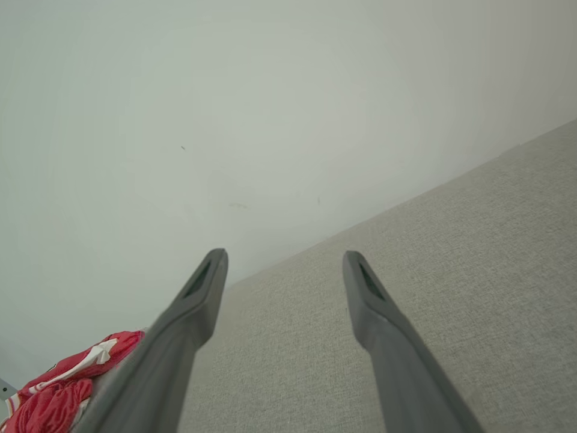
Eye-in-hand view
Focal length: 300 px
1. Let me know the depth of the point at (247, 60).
Roughly 51.4 cm from the viewpoint.
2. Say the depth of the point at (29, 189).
That's 67.3 cm.
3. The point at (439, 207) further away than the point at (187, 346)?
yes
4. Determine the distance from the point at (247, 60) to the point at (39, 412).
My estimate is 60.5 cm.
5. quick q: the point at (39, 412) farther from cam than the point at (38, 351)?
no
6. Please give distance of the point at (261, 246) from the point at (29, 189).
That's roughly 56.4 cm.
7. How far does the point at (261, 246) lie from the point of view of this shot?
68.1 cm.
